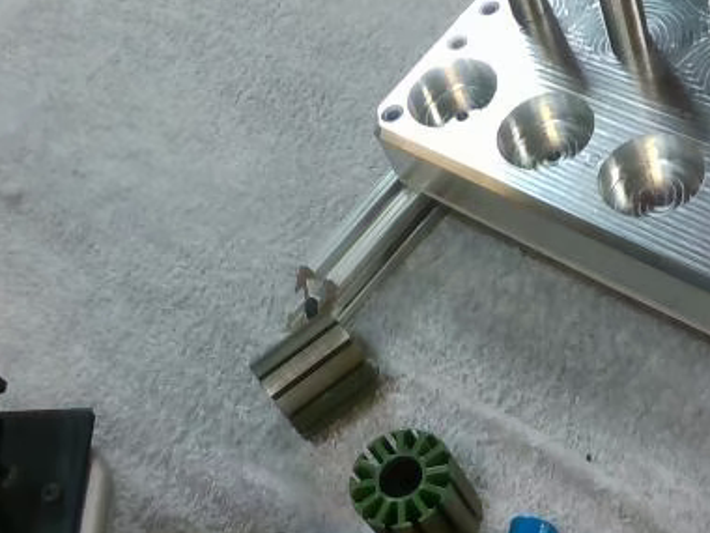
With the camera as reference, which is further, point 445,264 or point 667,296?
point 445,264

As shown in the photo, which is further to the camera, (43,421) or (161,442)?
(161,442)

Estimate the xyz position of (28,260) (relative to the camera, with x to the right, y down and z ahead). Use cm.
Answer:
(-16.8, -0.2, 61.3)

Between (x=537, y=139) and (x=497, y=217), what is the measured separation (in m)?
0.036

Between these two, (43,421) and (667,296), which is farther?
(667,296)

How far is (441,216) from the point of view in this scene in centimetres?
52.5

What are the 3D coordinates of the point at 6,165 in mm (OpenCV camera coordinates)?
(-194, -56, 666)

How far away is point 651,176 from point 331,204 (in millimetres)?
179

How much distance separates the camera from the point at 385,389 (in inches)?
19.01

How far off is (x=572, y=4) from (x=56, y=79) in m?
0.337

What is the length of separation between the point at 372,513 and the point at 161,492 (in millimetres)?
122

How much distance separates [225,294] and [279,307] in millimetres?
32

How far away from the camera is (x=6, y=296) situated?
60.3 cm

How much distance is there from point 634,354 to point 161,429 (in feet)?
0.696

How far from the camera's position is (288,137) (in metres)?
0.598

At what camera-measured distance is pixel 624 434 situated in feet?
1.409

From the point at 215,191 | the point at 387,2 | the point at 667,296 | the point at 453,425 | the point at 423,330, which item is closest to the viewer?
the point at 667,296

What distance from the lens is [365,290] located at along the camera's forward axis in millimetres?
512

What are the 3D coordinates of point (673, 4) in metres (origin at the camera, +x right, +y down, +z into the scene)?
(0.133, -0.109, 0.472)

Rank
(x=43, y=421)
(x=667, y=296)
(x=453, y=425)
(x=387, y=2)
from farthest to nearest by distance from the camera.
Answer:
(x=387, y=2) > (x=453, y=425) > (x=667, y=296) > (x=43, y=421)

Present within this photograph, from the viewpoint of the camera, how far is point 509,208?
1.506 ft

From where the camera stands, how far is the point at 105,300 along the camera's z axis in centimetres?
57.6

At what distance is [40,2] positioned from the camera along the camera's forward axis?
0.752m
